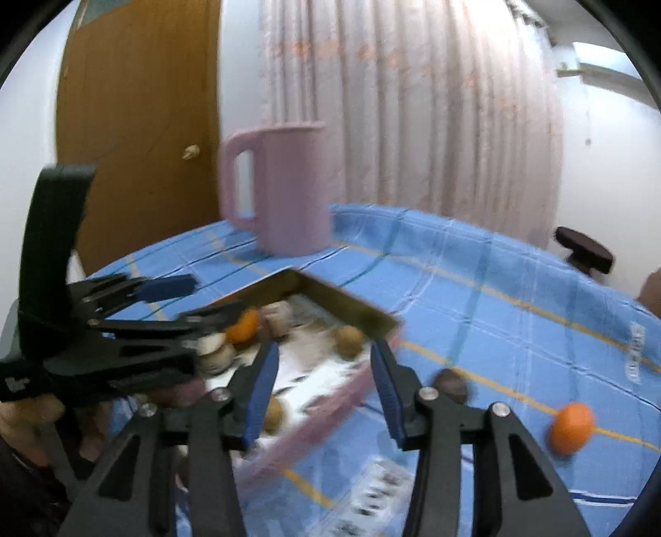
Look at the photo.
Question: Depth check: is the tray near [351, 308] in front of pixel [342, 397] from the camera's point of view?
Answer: no

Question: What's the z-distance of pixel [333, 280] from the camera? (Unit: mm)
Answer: around 339 millimeters

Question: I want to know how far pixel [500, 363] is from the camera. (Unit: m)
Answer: around 0.195 meters

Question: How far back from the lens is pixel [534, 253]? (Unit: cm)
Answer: around 27.6 centimeters

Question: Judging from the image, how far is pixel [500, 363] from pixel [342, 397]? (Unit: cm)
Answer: around 16.9 centimeters

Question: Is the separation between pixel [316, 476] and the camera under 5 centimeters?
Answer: no

